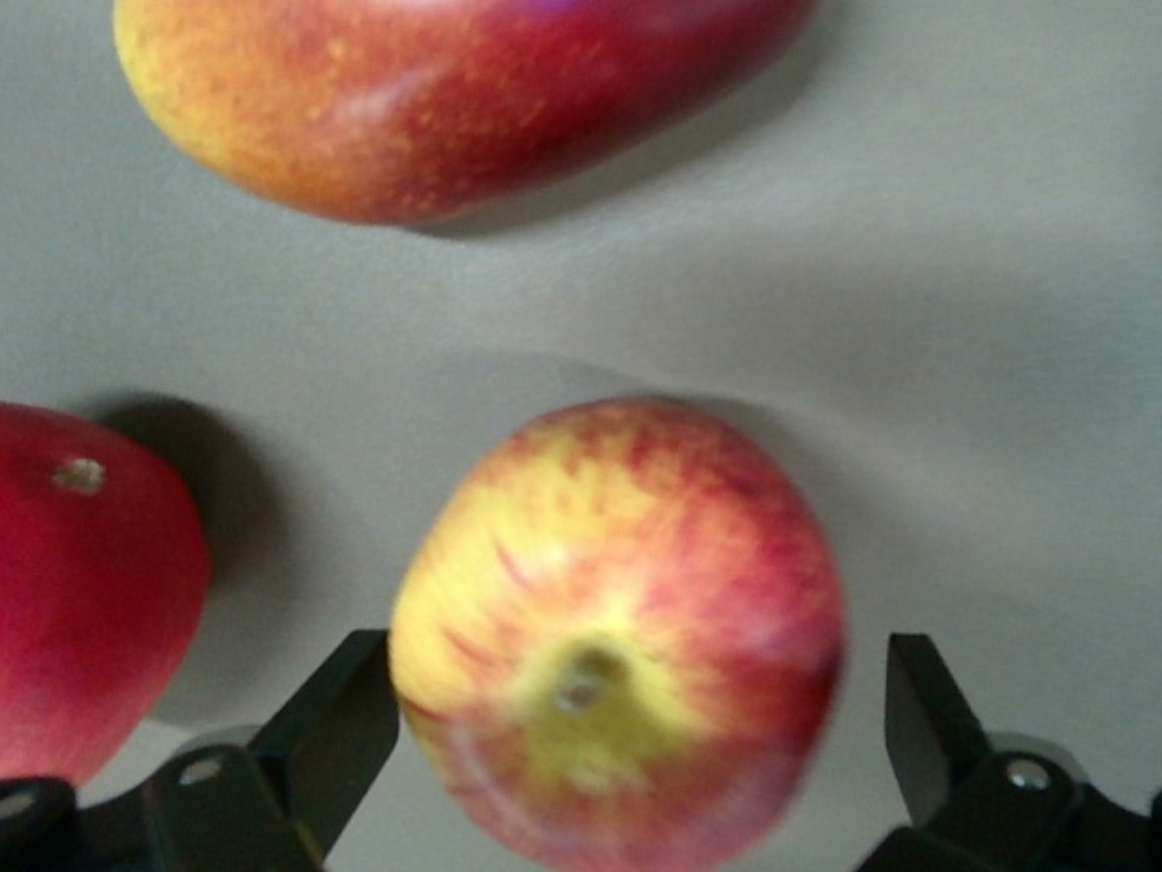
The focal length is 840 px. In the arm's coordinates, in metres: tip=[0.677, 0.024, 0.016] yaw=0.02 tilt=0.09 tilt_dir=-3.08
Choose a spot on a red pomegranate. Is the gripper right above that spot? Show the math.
Red pomegranate: pixel (87, 591)
Spot straight below the gripper: (641, 680)
Error right in the picture ~ -0.089 m
Error up in the picture ~ 0.028 m
Picture right, in the arm's axes = (cos(yaw), sin(yaw)) = (cos(0.02), sin(0.02)) = (1.000, 0.020)
Picture up, in the arm's axes = (-sin(yaw), cos(yaw)) = (-0.020, 1.000)
Move = error right * picture right + error up * picture up = -0.089 * (1.000, 0.020) + 0.028 * (-0.020, 1.000) = (-0.090, 0.026) m
Target = tip + move = (0.677, 0.024) + (-0.090, 0.026) = (0.587, 0.050) m
Distance to move = sqrt((-0.090)**2 + 0.026**2) = 0.094 m
Lined up (within 0.02 m)? 0.094 >= 0.02, so no
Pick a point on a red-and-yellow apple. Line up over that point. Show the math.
Red-and-yellow apple: pixel (622, 655)
Spot straight below the gripper: (641, 680)
Error right in the picture ~ 0.006 m (measured parallel to the ground, though from here the point appears left of the landing spot)
Error up in the picture ~ 0.026 m
Picture right, in the arm's axes = (cos(yaw), sin(yaw)) = (cos(0.02), sin(0.02)) = (1.000, 0.020)
Picture up, in the arm's axes = (-sin(yaw), cos(yaw)) = (-0.020, 1.000)
Move = error right * picture right + error up * picture up = 0.006 * (1.000, 0.020) + 0.026 * (-0.020, 1.000) = (0.005, 0.026) m
Target = tip + move = (0.677, 0.024) + (0.005, 0.026) = (0.682, 0.050) m
Distance to move = sqrt(0.005**2 + 0.026**2) = 0.026 m
Lined up before the move (within 0.02 m)? 0.026 >= 0.02, so no
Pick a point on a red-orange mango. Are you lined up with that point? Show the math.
Red-orange mango: pixel (472, 13)
Spot straight below the gripper: (641, 680)
Error right in the picture ~ -0.015 m
Error up in the picture ~ 0.116 m
Picture right, in the arm's axes = (cos(yaw), sin(yaw)) = (cos(0.02), sin(0.02)) = (1.000, 0.020)
Picture up, in the arm's axes = (-sin(yaw), cos(yaw)) = (-0.020, 1.000)
Move = error right * picture right + error up * picture up = -0.015 * (1.000, 0.020) + 0.116 * (-0.020, 1.000) = (-0.017, 0.116) m
Target = tip + move = (0.677, 0.024) + (-0.017, 0.116) = (0.660, 0.140) m
Distance to move = sqrt((-0.017)**2 + 0.116**2) = 0.117 m
Lined up (within 0.02 m)? 0.117 >= 0.02, so no
